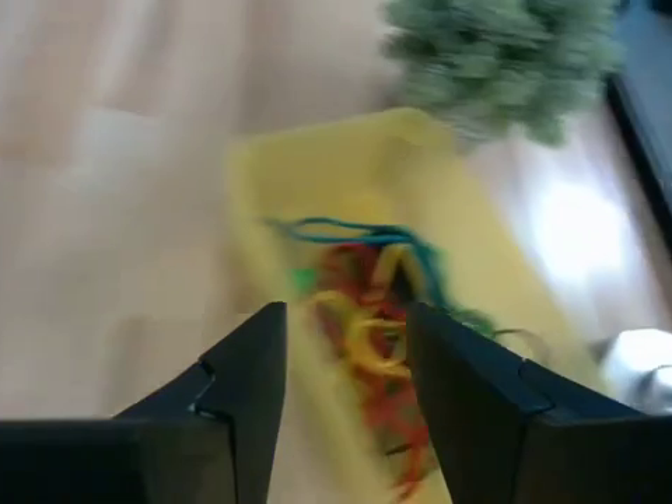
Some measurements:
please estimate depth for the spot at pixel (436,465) 22.0 cm.
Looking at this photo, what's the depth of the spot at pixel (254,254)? Approximately 21.0 cm.
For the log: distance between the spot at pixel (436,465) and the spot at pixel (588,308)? Somewhere around 18.1 cm.
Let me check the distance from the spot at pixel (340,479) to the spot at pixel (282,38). Estimated: 30.4 cm.
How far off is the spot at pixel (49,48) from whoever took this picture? It's 27.1 cm away.
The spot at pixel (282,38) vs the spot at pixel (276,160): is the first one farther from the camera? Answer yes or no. Yes.
